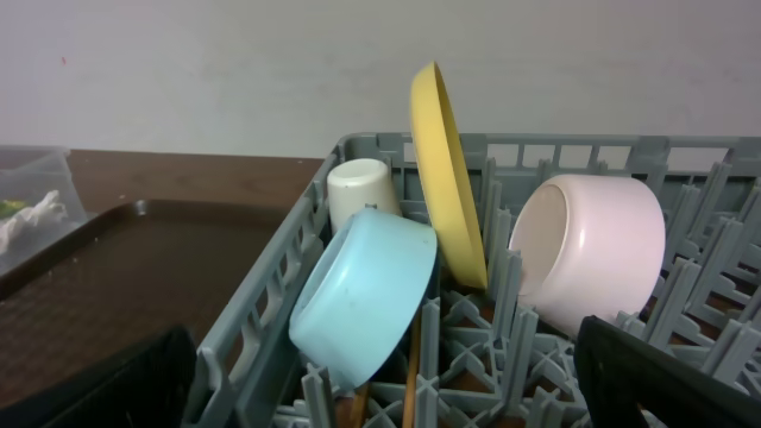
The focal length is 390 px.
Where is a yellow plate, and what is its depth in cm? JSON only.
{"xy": [447, 194], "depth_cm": 23.5}
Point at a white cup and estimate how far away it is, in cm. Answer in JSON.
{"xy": [360, 186], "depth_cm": 32.7}
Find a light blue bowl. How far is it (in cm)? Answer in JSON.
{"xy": [363, 291], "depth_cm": 20.4}
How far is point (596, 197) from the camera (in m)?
0.236
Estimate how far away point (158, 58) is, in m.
0.629
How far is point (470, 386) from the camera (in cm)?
25.9
